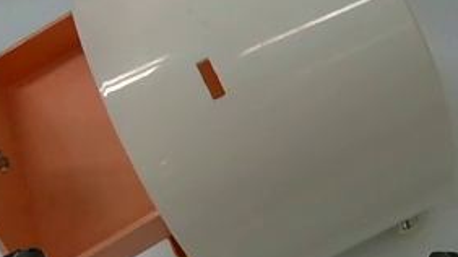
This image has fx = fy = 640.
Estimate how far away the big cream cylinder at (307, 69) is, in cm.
32.7
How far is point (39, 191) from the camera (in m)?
0.412
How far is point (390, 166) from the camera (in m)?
0.358
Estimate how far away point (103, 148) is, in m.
0.413
